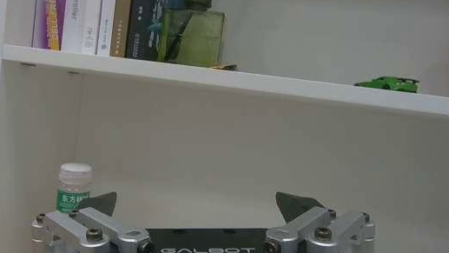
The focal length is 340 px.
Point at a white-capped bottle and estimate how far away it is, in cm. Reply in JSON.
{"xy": [75, 176], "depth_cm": 43.0}
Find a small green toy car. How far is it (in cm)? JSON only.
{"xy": [385, 83], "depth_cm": 42.1}
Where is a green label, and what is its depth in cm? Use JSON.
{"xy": [67, 200], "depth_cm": 42.9}
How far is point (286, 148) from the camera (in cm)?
60.2
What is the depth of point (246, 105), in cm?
60.7
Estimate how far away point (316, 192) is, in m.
0.598
